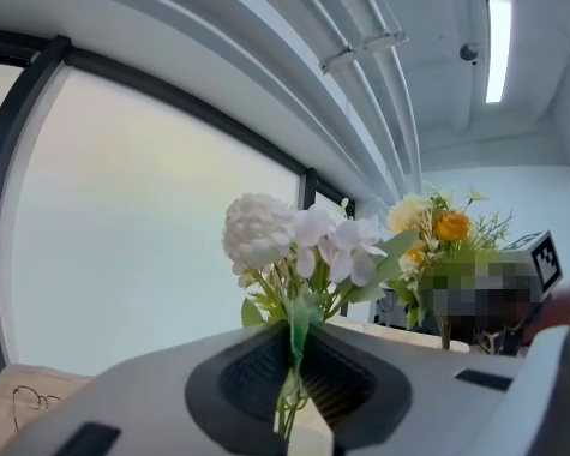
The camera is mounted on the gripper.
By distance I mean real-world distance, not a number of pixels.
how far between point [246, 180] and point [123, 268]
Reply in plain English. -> About 747 millimeters apart.
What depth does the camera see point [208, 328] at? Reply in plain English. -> The camera is 813 millimeters from point [208, 328].
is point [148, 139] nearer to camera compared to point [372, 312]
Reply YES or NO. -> YES.
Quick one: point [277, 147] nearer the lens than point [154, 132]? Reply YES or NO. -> NO.
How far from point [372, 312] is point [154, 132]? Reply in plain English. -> I get 2418 millimeters.
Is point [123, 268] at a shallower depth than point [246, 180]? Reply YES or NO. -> YES.
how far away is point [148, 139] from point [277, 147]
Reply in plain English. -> About 731 millimeters apart.
